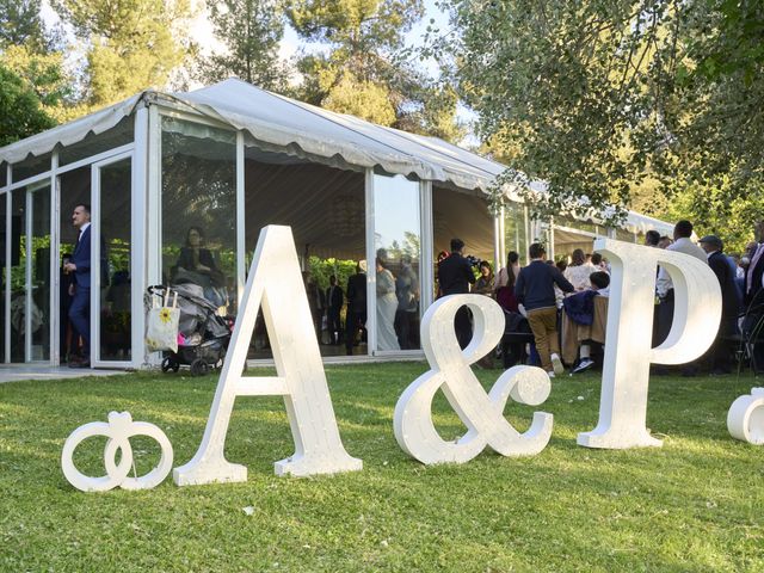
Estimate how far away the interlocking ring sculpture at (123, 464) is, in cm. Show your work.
Endpoints: (61, 451), (173, 451)
Real span: about 39.8 cm
Span in pixels = 173 - 61 = 112 px
Focal length: about 810 px
Distance from the camera = focal length * real span / span in pixels = 810 * 39.8 / 112 = 287.8 cm
